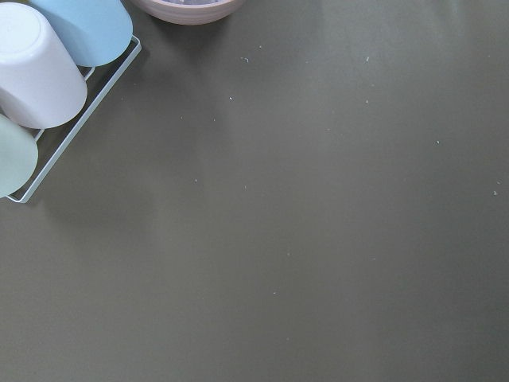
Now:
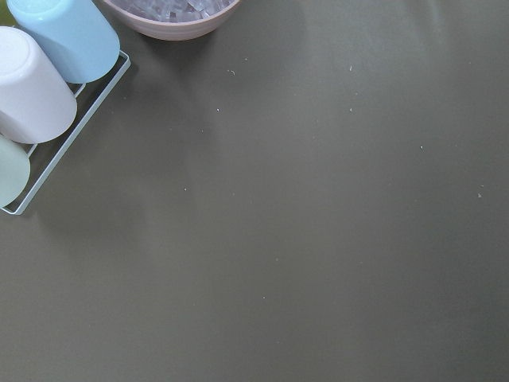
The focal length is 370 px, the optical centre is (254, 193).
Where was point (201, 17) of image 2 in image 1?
[216, 0]
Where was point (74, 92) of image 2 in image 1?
[84, 76]
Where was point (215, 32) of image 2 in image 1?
[229, 17]
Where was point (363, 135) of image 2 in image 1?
[378, 128]
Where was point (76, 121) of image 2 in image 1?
[85, 107]
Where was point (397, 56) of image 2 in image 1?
[415, 48]
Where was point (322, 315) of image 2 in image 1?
[333, 312]
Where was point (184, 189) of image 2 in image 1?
[195, 179]
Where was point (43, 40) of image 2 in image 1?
[55, 19]
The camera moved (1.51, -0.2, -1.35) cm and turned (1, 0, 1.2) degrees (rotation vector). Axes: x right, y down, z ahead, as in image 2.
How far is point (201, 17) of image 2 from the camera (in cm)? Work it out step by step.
In image 1: (216, 0)
Lens distortion: small
Corrected for the turn = (216, 0) rotated by (-1, 0, -1.2) degrees = (212, 9)
Parallax in x = 212 - 201 = 11 px
Pixels from centre = 212 - 254 = -42 px
Depth = (focal length · move right - pixels from centre · move ahead) / parallax = (370 · 1.51 - (-42) · (-1.35)) / 11 = (558.7 - 56.7) / 11 = 502 / 11 = 45.6 cm
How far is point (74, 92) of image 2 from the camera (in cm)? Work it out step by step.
In image 1: (84, 76)
Lens distortion: small
Corrected for the turn = (84, 76) rotated by (-1, 0, -1.2) degrees = (83, 87)
Parallax in x = 83 - 74 = 9 px, too small to triangulate
Depth ≈ 44.2 cm
